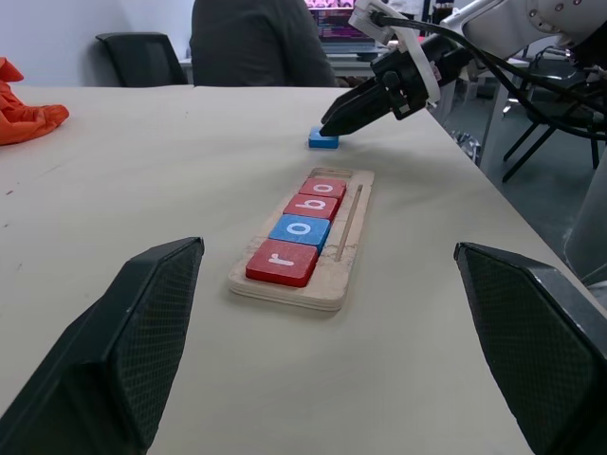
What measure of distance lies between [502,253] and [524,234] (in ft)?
0.584

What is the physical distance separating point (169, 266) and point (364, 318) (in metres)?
0.109

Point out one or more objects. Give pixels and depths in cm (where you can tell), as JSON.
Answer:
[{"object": "lit screen", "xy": [332, 20]}, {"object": "black chair", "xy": [143, 57]}, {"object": "seated person", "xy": [257, 43], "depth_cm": 94.7}]

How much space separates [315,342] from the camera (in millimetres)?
154

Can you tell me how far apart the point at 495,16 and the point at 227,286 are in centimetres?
29.9

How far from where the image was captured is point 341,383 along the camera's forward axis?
0.135 metres

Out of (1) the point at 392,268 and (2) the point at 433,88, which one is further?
(2) the point at 433,88

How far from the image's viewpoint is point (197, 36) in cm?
101.5

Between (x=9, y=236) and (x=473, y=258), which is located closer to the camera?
(x=473, y=258)

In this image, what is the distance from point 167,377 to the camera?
0.076m

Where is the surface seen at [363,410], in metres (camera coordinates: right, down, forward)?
(0.020, 0.061, 0.123)

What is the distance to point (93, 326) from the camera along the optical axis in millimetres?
60

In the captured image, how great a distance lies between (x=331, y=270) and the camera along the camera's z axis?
185mm

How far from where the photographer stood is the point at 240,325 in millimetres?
162

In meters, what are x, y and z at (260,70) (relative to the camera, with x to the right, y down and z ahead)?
(-0.112, -0.419, 0.973)

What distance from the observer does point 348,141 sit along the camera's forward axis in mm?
379

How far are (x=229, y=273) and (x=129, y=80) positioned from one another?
0.972 m
